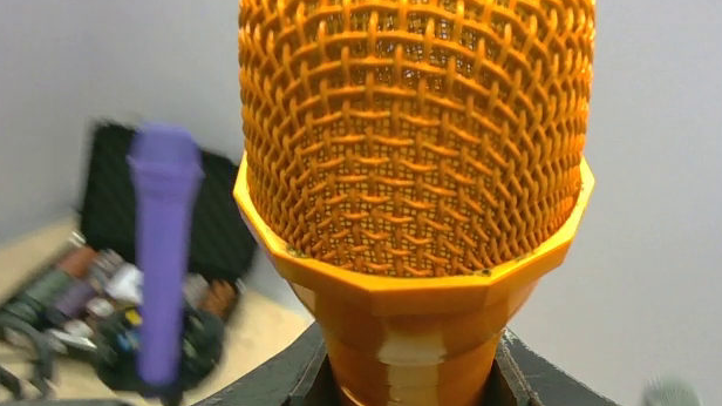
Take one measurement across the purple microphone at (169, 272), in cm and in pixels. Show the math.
Physical size: about 21.7 cm
Opposite edges: (164, 126), (174, 382)
Apparent size = sqrt((174 - 164)^2 + (382 - 126)^2) = 256 px
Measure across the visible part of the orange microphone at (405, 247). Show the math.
Physical size: about 4.2 cm
Opposite edges: (263, 246), (566, 249)
Apparent size = sqrt((566 - 263)^2 + (249 - 246)^2) = 303 px
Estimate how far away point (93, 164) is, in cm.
83.1
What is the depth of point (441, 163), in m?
0.06
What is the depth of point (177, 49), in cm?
82.7
